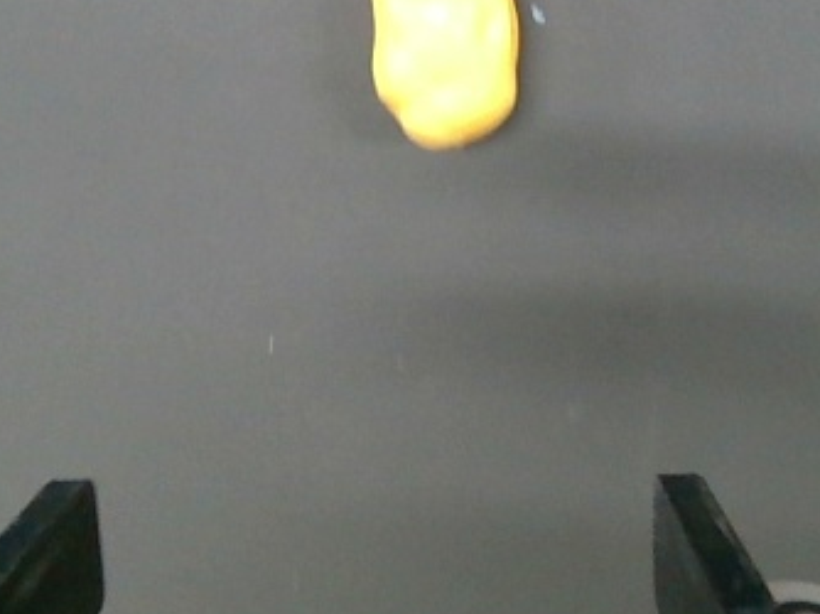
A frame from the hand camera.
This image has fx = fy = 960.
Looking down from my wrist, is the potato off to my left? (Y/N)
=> N
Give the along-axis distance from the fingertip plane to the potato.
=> 24.2 cm
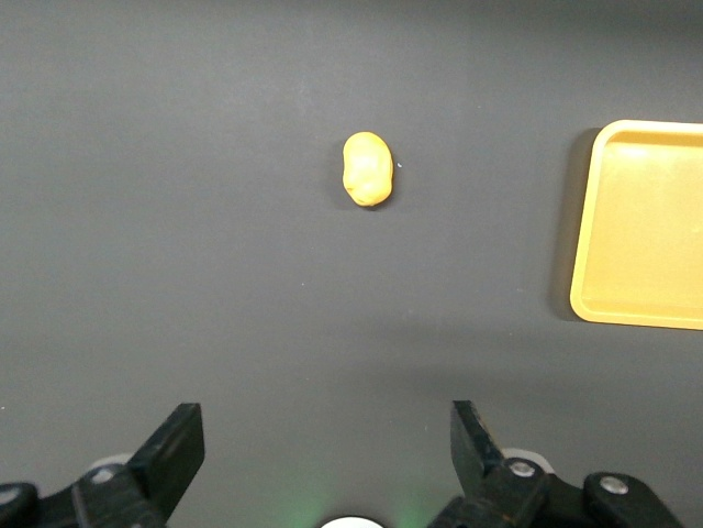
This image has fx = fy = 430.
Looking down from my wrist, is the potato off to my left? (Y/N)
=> N
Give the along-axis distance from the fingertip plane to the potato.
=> 38.6 cm
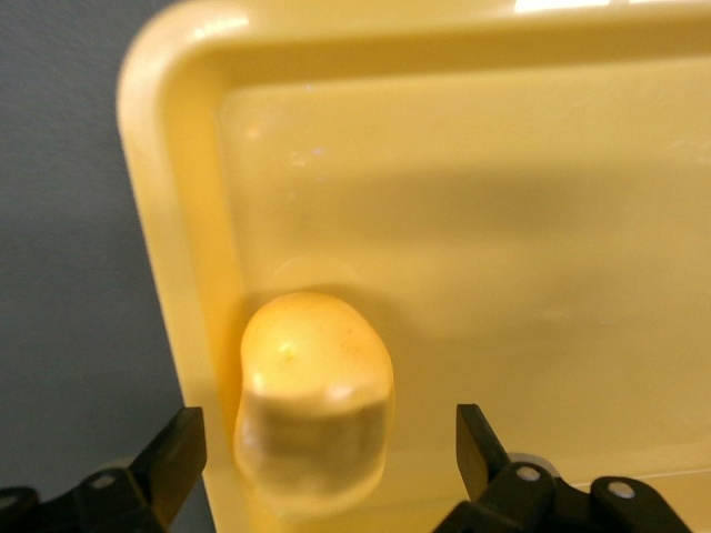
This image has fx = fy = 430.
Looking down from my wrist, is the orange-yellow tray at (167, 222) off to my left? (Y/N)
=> Y
